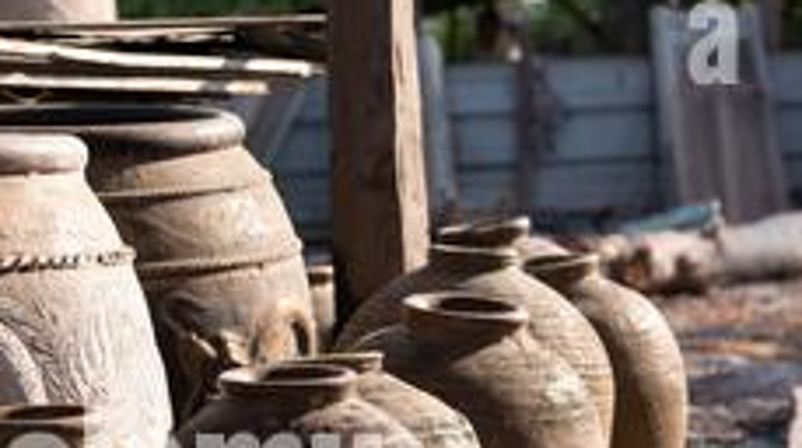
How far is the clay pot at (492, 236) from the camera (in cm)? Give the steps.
Endpoints: (435, 246), (564, 247)
Real span ≈ 32.0 cm
Apparent span = √((564 - 435)² + (247 - 246)²) = 129 px
Focal length ≈ 2660 px
Depth = focal length × real span / apparent span = 2660 × 32.0 / 129 = 659.8 cm
